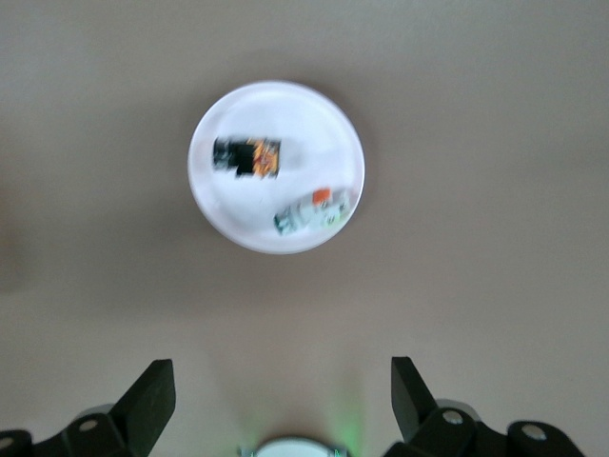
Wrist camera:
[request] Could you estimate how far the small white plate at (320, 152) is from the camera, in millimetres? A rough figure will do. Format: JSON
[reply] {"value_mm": 390}
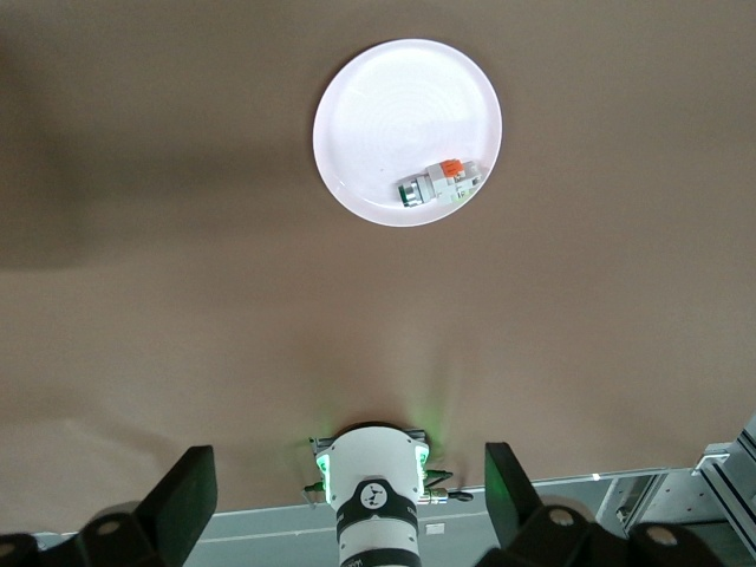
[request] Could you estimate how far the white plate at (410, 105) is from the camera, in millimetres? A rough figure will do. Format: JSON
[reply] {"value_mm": 439}
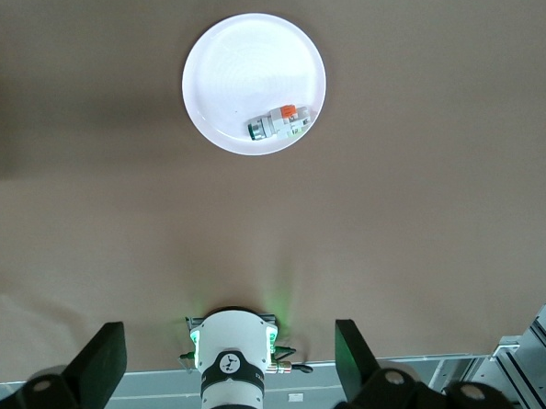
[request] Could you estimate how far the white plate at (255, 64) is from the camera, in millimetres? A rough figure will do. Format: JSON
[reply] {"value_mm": 454}
